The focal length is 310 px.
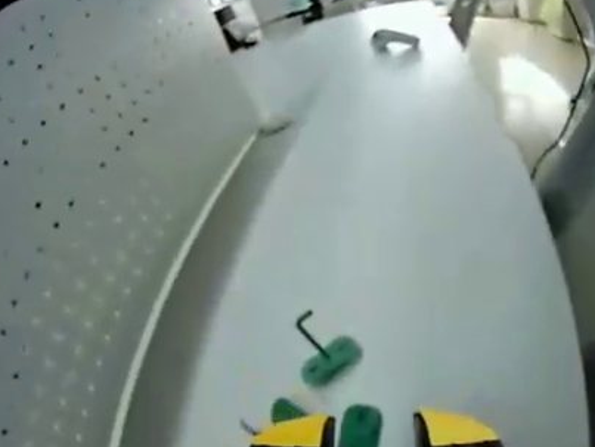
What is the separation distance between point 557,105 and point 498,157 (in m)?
2.04

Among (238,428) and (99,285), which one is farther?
(99,285)

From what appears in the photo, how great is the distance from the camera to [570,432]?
0.316 ft

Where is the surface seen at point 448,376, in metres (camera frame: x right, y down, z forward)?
(0.090, 0.095, 0.160)

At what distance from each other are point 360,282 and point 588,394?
192 mm

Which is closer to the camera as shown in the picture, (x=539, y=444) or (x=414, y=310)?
(x=539, y=444)

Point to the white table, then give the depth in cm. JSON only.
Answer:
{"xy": [409, 189], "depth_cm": 29.0}

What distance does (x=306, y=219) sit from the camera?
0.32m

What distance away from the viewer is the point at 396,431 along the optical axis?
0.15 meters

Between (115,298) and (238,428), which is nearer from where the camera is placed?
(238,428)

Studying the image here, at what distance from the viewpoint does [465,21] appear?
0.69 m

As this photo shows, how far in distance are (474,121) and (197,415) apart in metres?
0.43

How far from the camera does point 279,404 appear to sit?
0.603 feet

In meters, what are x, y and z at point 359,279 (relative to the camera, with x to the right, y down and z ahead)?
(0.048, 0.044, 0.240)

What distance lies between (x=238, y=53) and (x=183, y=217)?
1.56 m

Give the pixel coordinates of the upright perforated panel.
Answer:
[55,232]

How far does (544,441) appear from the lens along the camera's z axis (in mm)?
103

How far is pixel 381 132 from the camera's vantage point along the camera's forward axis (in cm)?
38.5

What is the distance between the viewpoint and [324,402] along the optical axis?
18.3 cm
